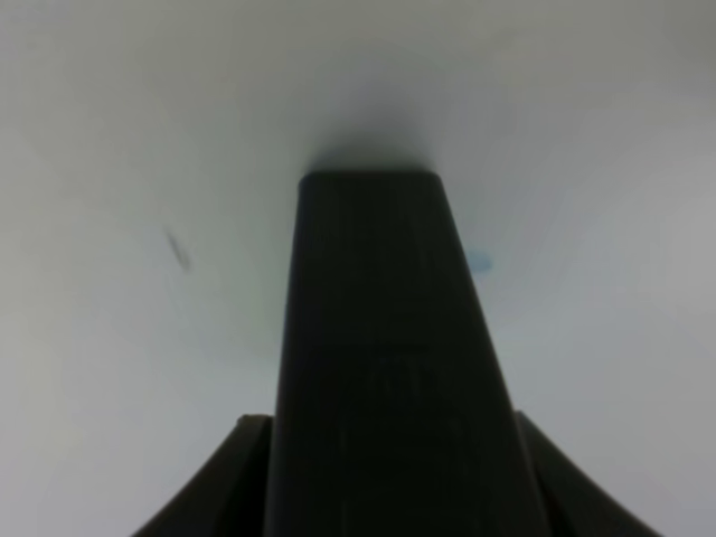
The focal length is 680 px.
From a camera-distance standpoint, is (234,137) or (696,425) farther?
(696,425)

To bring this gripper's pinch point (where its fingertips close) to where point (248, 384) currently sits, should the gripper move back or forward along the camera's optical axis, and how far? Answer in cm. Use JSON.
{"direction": "forward", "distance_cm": 6.0}

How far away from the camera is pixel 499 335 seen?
185mm

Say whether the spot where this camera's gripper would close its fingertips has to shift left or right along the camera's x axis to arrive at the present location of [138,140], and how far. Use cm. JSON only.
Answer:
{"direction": "left", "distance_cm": 5.0}

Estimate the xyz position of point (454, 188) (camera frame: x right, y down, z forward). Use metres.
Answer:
(0.021, -0.019, 0.155)

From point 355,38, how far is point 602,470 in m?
0.163

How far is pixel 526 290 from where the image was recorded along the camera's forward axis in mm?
175

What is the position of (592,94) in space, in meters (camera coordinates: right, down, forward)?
(0.048, -0.038, 0.145)

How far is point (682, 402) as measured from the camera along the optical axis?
20.8 cm

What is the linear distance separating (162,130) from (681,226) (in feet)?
0.408

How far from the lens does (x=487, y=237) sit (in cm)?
16.4

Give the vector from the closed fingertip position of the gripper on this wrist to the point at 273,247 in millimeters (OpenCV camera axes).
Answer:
(-25, -36, 36)

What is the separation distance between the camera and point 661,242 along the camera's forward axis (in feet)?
0.561

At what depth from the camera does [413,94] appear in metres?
0.140

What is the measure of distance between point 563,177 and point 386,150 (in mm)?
42

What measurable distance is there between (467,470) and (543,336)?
0.108 m

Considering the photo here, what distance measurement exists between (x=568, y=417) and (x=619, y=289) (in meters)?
0.048

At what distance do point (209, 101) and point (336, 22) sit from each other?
0.097ft

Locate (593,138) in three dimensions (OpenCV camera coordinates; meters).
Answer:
(0.051, -0.030, 0.151)

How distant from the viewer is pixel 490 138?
148 millimetres

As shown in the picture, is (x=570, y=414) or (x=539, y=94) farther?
(x=570, y=414)

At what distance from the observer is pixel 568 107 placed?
14.6 cm

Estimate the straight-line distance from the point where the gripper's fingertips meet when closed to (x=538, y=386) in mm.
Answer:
87

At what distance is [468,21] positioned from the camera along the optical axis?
0.133m
